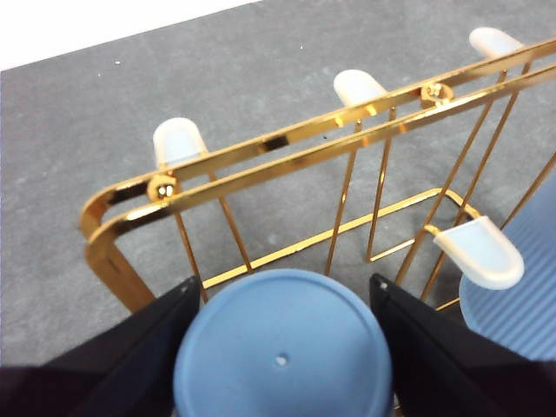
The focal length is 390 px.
Depth to the light blue ribbed cup @ <284, 343>, please. Give it in centimeters. Answer: 9.8cm.
